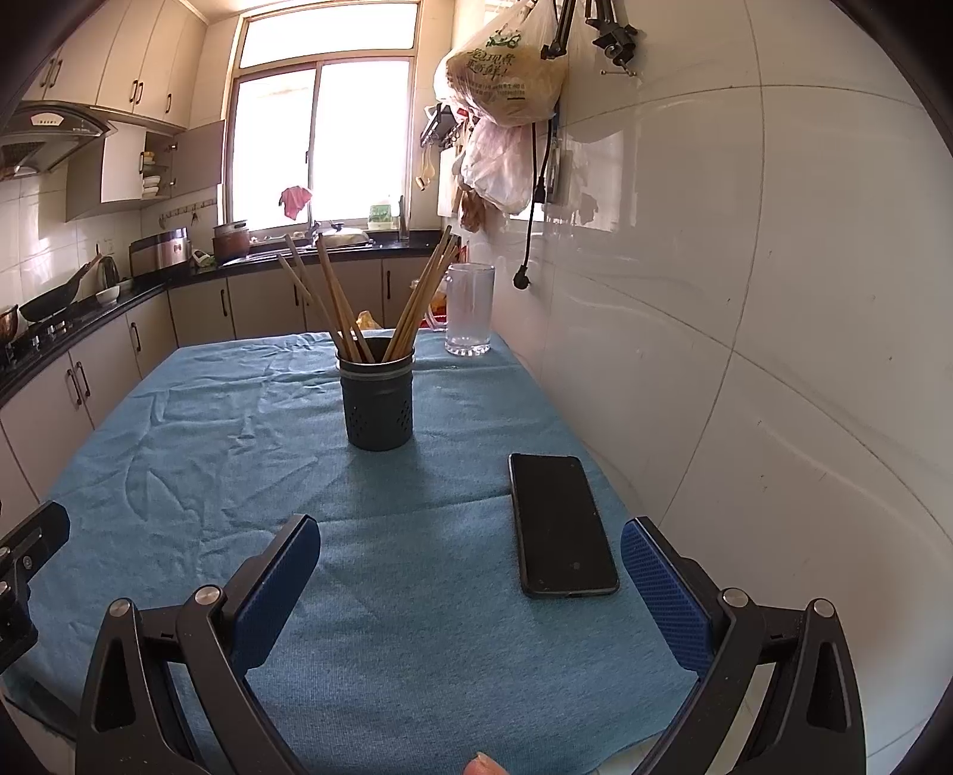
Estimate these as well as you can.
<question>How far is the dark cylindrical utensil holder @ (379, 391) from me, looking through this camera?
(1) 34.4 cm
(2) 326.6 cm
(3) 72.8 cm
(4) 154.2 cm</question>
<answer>1</answer>
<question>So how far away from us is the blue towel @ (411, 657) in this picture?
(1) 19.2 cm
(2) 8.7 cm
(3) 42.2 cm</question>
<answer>1</answer>
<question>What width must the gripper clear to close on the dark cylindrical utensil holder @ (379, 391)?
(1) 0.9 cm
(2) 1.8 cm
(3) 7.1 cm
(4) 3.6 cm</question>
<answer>3</answer>
